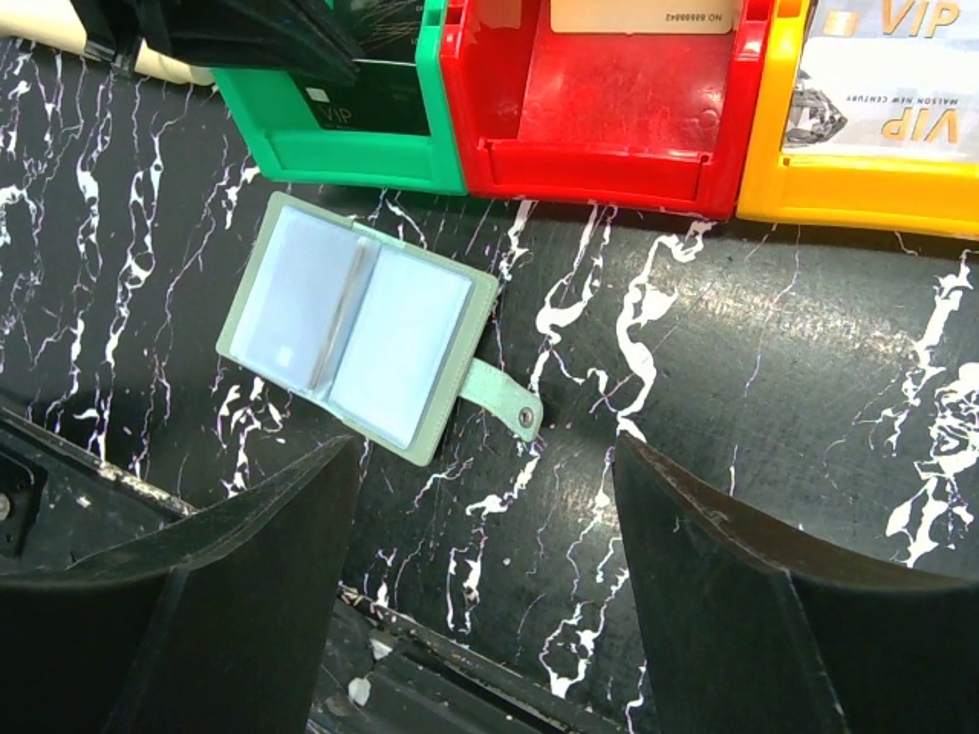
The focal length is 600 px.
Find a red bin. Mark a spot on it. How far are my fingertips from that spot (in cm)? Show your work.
Where the fingertips would meet: pixel (484, 452), depth ≈ 14.9 cm
Red bin: pixel (630, 121), depth ≈ 28.8 cm
Ahead = object depth - fingertip depth = 28.8 - 14.9 = 13.9 cm
Right of the fingertips ≈ 6.9 cm
Down from the fingertips ≈ -14.1 cm
Total distance = sqrt(ahead^2 + right^2 + down^2) = sqrt(13.9^2 + 6.9^2 + (-14.1)^2) = 21.0 cm
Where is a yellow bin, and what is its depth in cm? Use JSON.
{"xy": [929, 198], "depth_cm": 21.7}
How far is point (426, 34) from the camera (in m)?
0.240
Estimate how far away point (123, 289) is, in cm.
39.9
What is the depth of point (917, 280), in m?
0.251
